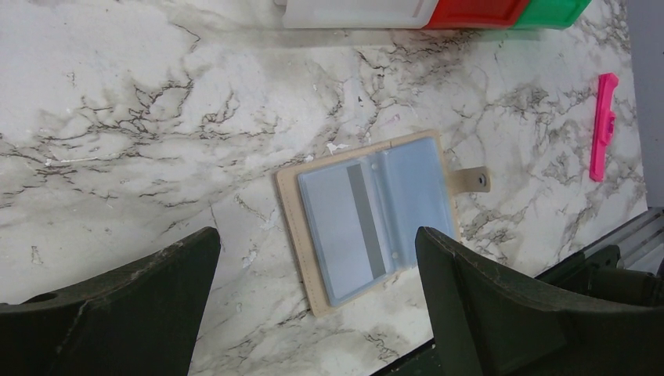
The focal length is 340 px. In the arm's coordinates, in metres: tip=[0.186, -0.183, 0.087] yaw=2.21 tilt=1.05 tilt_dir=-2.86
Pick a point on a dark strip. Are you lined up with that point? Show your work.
Dark strip: pixel (358, 186)
Going straight down, the gripper lands at: (259, 230)
Error right in the image ≈ 0.070 m
Error up in the image ≈ 0.030 m
Image right, in the arm's axes = (cos(yaw), sin(yaw)) = (cos(2.21), sin(2.21)) = (-0.597, 0.803)
Image up, in the arm's axes = (-sin(yaw), cos(yaw)) = (-0.803, -0.597)
Move = error right × image right + error up × image up = 0.070 × (-0.597, 0.803) + 0.030 × (-0.803, -0.597) = (-0.066, 0.038) m
Target = tip + move = (0.186, -0.183) + (-0.066, 0.038) = (0.120, -0.145) m
Distance to move = √((-0.066)² + 0.038²) = 0.076 m
Lined up (within 0.02 m)? 0.076 ≥ 0.02, so no
